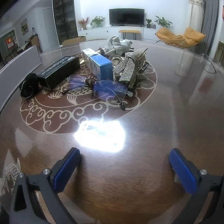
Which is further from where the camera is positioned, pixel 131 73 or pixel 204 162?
pixel 131 73

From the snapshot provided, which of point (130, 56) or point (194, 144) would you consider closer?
point (194, 144)

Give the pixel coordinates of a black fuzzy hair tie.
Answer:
[28,86]

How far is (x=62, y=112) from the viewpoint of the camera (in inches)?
6.50

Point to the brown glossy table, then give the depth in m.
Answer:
(182, 112), 0.143 m

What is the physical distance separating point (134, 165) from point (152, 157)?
2.3 centimetres

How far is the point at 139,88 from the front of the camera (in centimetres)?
18.5

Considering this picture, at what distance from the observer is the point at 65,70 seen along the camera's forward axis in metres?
0.221

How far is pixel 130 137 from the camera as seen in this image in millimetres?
126

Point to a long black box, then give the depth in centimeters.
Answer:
(59, 71), 20.6 centimeters

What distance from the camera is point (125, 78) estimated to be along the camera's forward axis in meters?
0.154

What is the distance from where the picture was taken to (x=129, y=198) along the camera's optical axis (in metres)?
0.081

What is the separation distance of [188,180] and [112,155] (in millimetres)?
84

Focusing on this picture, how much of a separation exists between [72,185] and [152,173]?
9.2cm

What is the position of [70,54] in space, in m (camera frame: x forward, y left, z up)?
(0.383, 0.184, 0.246)

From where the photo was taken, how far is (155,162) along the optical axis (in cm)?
10.3

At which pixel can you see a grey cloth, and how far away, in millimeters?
(117, 44), 258 millimeters

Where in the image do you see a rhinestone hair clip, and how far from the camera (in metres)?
(131, 67), 0.160 metres

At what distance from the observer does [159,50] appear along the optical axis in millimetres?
338

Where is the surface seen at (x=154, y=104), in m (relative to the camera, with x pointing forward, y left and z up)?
(0.158, -0.066, 0.012)

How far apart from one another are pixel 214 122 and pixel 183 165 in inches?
5.30

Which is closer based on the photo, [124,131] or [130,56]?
[124,131]
